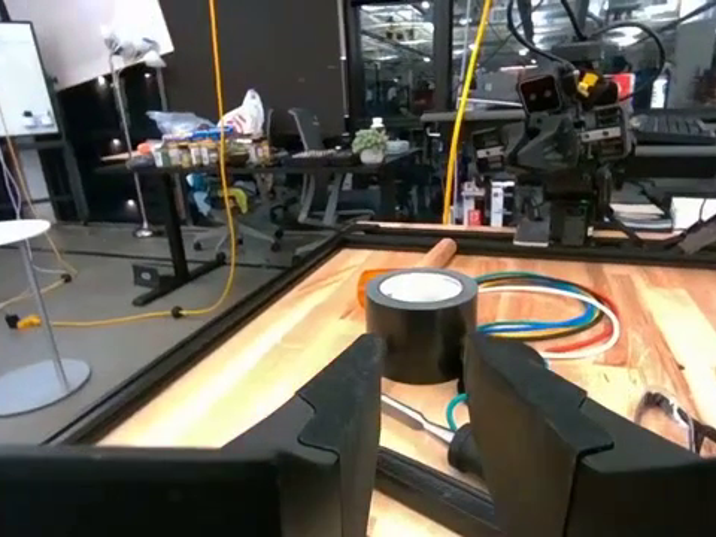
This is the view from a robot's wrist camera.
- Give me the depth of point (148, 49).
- Roughly 385 cm.
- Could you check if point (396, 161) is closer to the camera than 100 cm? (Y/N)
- N.
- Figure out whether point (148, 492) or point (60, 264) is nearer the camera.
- Point (148, 492).
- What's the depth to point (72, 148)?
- Roughly 457 cm.
